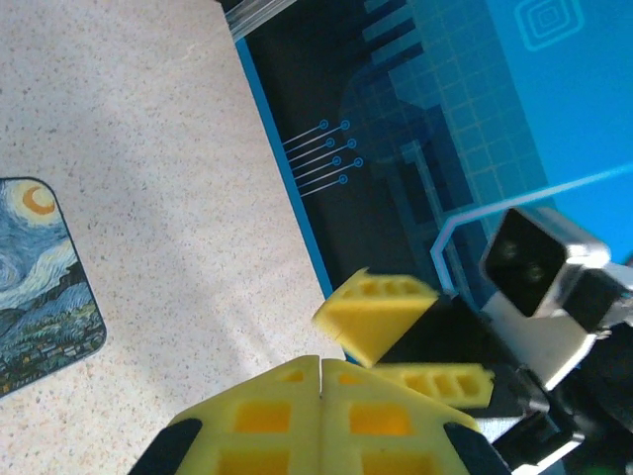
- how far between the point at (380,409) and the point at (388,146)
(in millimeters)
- Estimated: 657 millimeters.
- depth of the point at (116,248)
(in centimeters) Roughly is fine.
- Estimated at 38 centimeters.
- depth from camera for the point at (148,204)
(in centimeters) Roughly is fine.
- 43 centimeters or so.
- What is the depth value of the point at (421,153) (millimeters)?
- It's 664 millimeters away.
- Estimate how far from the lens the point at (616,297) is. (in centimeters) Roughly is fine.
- It's roughly 15 centimeters from the lens.
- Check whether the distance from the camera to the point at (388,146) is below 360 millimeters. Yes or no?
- no
